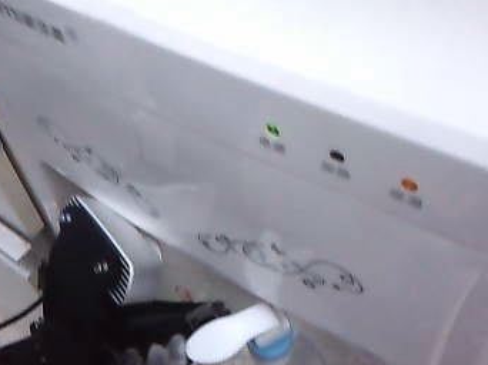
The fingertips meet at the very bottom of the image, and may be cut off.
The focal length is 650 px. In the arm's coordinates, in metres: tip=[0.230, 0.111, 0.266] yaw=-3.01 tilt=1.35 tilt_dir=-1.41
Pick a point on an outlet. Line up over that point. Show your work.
Outlet: pixel (273, 342)
Where the gripper would land: below the picture
Offset right in the picture: about 0.011 m
Offset up in the picture: about 0.108 m
Picture right, in the arm's axes = (cos(yaw), sin(yaw)) = (cos(-3.01), sin(-3.01)) = (-0.991, -0.131)
Picture up, in the arm's axes = (-sin(yaw), cos(yaw)) = (0.131, -0.991)
Move = offset right * picture right + offset up * picture up = 0.011 * (-0.991, -0.131) + 0.108 * (0.131, -0.991) = (0.003, -0.108) m
New position = tip + move = (0.230, 0.111) + (0.003, -0.108) = (0.233, 0.003) m
Length of the move = sqrt(0.003^2 + (-0.108)^2) = 0.108 m
Lined up before moving (within 0.02 m)? 0.108 >= 0.02, so no
